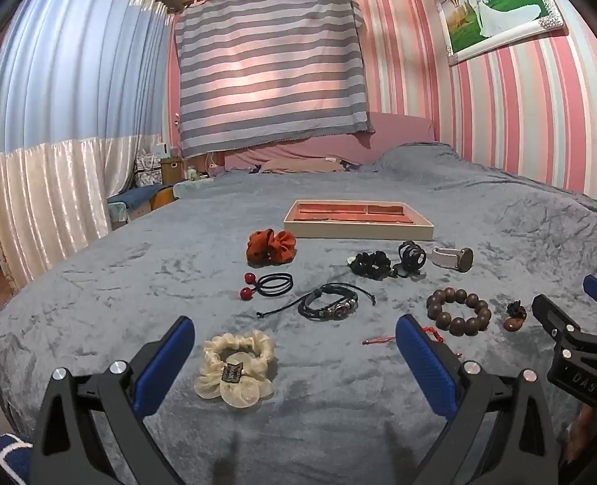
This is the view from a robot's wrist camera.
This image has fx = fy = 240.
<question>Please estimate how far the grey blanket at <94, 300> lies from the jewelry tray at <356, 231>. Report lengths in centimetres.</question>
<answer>~50.4cm</answer>
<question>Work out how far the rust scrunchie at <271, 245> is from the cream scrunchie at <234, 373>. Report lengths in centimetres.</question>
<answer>~23.2cm</answer>
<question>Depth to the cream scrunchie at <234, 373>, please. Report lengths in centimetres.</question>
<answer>~17.6cm</answer>
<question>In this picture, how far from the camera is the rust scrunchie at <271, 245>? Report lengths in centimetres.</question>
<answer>~38.3cm</answer>
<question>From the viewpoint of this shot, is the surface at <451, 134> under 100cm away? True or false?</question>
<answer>false</answer>
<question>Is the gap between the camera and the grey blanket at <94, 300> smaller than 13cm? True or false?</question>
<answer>false</answer>
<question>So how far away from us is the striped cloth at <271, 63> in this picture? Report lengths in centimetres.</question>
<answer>~173.9cm</answer>
